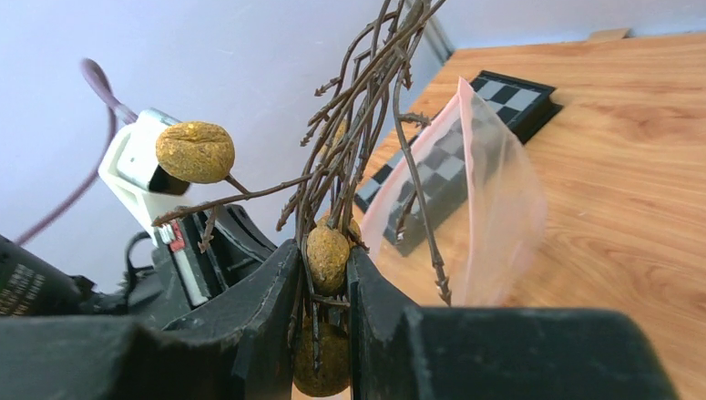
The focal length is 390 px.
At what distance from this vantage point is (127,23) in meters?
0.568

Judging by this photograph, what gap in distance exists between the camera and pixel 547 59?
2.153ft

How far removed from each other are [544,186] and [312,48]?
473 millimetres

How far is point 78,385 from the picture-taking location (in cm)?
3.1

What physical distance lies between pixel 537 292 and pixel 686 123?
256 mm

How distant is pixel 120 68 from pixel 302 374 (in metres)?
0.624

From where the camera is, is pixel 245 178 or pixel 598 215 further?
pixel 245 178

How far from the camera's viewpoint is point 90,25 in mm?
545

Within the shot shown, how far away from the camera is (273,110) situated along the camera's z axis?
0.721 m

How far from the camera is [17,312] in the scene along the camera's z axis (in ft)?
0.573

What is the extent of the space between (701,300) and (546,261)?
5.26 inches

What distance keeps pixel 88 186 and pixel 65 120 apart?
10.3 cm

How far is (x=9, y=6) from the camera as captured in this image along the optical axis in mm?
494

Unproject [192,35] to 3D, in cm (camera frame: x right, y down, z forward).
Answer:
(-25.8, -26.5, 61.8)

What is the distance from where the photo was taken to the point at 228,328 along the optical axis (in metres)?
0.071

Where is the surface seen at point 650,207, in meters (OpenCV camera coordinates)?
(0.312, 0.008, 0.417)

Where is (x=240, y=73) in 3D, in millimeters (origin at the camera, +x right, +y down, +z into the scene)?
(-195, -220, 673)

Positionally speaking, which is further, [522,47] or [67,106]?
[522,47]

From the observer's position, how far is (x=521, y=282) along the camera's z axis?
1.477 feet

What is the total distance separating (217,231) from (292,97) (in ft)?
1.868

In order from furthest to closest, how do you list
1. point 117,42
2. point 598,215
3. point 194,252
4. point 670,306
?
1. point 117,42
2. point 598,215
3. point 670,306
4. point 194,252

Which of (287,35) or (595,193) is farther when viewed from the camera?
(287,35)

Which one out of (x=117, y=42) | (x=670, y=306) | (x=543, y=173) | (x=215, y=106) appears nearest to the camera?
(x=670, y=306)
